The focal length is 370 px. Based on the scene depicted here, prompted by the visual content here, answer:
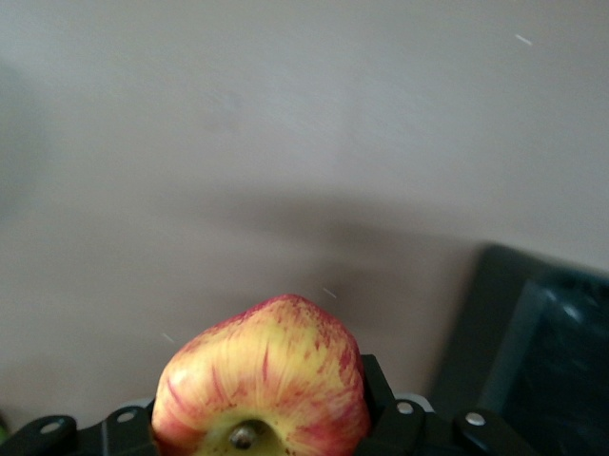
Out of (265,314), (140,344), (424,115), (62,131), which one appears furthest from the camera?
(140,344)

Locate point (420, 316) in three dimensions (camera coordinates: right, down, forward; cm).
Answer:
(8.8, 6.7, 28.9)

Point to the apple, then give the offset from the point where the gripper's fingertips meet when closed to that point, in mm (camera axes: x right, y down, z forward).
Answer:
[262, 381], offset (-2, -21, -62)

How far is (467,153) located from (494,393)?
15.7cm

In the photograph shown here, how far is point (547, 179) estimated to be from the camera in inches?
10.17

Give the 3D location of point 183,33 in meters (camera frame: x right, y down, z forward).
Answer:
(-0.088, -0.141, 0.260)

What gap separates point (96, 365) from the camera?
32.6cm

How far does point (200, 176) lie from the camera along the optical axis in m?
0.28

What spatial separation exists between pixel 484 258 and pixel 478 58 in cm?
14.1

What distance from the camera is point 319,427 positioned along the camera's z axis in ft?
0.34

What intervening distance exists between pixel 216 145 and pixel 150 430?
0.692 ft

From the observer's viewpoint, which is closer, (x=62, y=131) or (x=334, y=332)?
(x=334, y=332)

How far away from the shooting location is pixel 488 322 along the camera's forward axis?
231 mm

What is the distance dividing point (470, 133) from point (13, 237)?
37.1cm

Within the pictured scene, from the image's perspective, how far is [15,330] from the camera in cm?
32.6

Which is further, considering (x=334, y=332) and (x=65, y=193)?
(x=65, y=193)

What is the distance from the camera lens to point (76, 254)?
305 millimetres

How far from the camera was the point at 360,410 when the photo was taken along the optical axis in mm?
109
